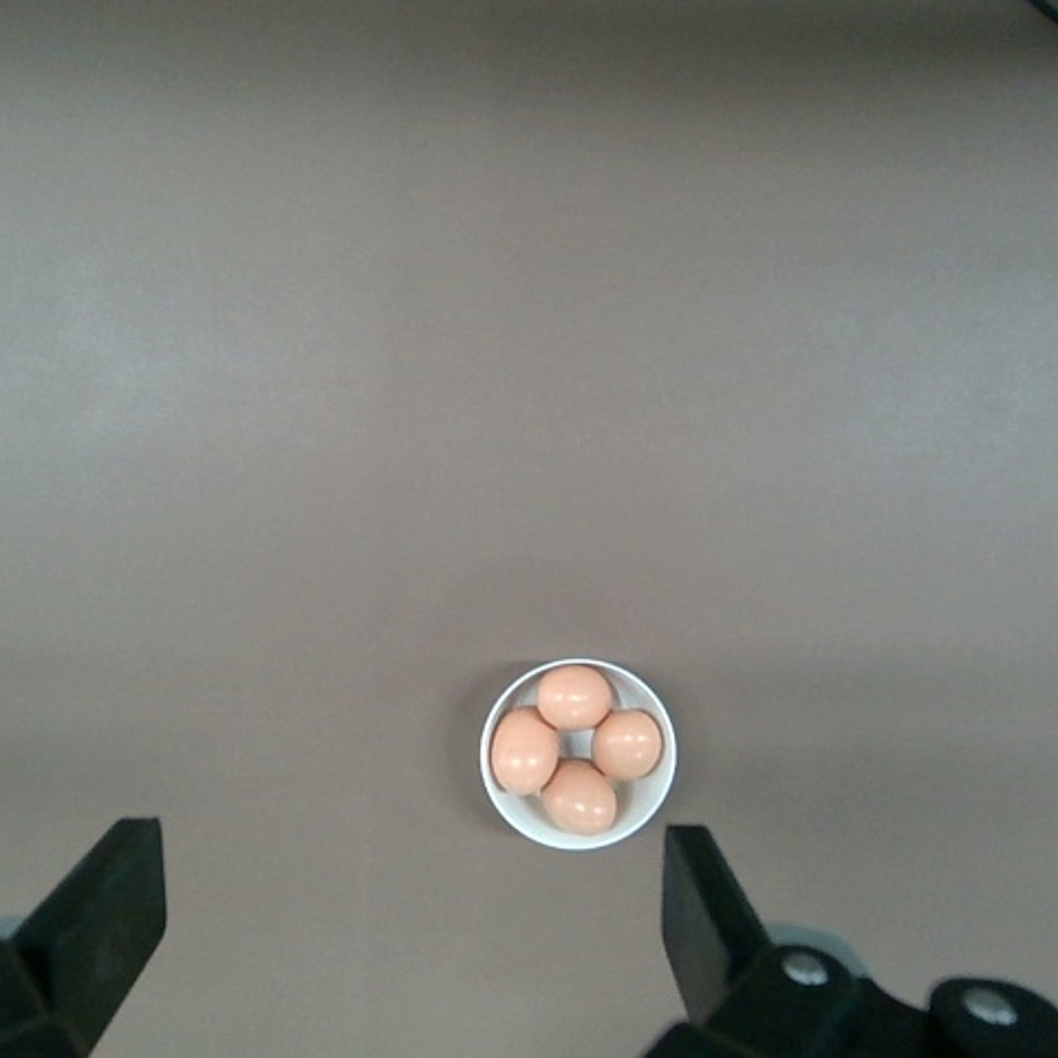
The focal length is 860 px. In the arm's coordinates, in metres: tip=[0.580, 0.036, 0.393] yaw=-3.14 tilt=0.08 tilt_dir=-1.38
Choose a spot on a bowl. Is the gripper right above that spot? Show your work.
Bowl: pixel (576, 759)
Going straight down, the gripper lands at: (464, 598)
Error right in the image ≈ 0.070 m
Error up in the image ≈ -0.099 m
Image right, in the arm's axes = (cos(yaw), sin(yaw)) = (cos(-3.14), sin(-3.14)) = (-1.000, -0.002)
Image up, in the arm's axes = (-sin(yaw), cos(yaw)) = (0.002, -1.000)
Move = error right × image right + error up × image up = 0.070 × (-1.000, -0.002) + (-0.099) × (0.002, -1.000) = (-0.070, 0.099) m
Target = tip + move = (0.580, 0.036) + (-0.070, 0.099) = (0.510, 0.135) m
Length of the move = √((-0.070)² + 0.099²) = 0.121 m
Lined up (within 0.02 m)? 0.121 ≥ 0.02, so no
